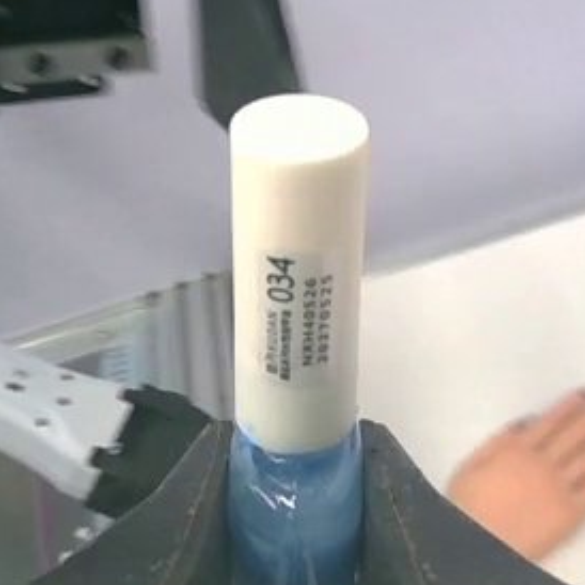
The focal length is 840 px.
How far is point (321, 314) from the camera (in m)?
0.101
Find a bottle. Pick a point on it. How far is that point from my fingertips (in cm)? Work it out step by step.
Where the fingertips would meet: at (297, 444), depth ≈ 14.9 cm
Bottle: at (299, 144), depth ≈ 8.8 cm
Ahead = object depth - fingertip depth = 8.8 - 14.9 = -6.1 cm
Right of the fingertips ≈ 0.1 cm
Down from the fingertips ≈ -3.9 cm
Distance = √(ahead² + right² + down²) = √((-6.1)² + 0.1² + (-3.9)²) = 7.2 cm
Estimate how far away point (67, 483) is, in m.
0.493
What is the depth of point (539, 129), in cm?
77.8
